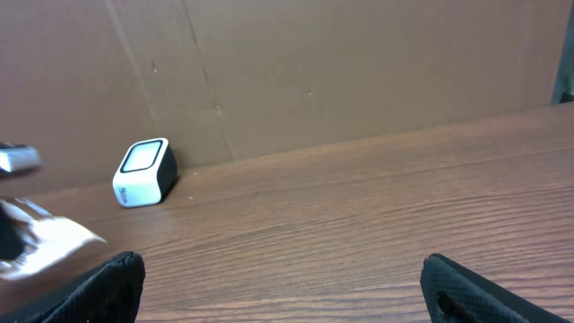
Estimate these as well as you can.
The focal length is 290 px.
* **the spot at pixel (x=178, y=271) range from camera:** 37 cm
* **camera depth of the spot at pixel (x=254, y=145):** 64 cm
* **distance to the spot at pixel (x=341, y=128) minus distance to the spot at pixel (x=475, y=245):** 31 cm
* **distance the spot at pixel (x=178, y=271) to the spot at pixel (x=254, y=145):** 33 cm
